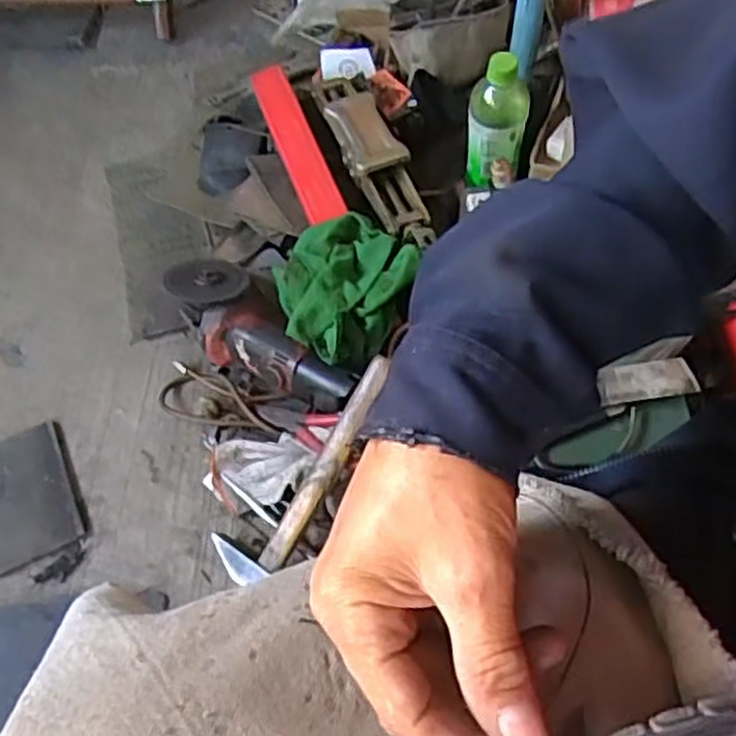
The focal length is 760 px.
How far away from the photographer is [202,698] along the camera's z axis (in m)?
0.276

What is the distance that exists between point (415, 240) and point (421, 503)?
57.9 centimetres

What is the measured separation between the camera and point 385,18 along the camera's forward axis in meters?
1.013

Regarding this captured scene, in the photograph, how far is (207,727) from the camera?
0.267 metres

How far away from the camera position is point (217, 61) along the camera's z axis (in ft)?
3.569

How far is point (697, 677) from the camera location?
11.79 inches

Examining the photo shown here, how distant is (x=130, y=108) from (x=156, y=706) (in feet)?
3.103

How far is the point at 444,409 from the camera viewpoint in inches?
10.59

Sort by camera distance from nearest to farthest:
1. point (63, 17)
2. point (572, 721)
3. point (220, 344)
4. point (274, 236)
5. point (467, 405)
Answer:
point (467, 405)
point (572, 721)
point (220, 344)
point (274, 236)
point (63, 17)

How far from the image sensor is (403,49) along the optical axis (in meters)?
0.938

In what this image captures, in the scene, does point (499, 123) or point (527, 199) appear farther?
point (499, 123)

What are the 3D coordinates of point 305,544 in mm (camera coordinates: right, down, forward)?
(-62, 173, 749)

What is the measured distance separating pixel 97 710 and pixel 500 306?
210mm

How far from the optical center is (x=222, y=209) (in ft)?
3.059

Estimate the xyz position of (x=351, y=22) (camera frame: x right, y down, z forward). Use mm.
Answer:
(-22, -471, 1029)

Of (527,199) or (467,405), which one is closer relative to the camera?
(467,405)

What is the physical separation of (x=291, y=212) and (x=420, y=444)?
666 millimetres

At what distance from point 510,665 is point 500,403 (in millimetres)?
89

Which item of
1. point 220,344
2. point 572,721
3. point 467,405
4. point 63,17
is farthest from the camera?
point 63,17

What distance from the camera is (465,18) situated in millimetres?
910

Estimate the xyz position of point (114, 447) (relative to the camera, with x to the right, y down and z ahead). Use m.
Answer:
(-0.271, 0.085, 0.807)

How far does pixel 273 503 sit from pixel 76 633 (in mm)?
416
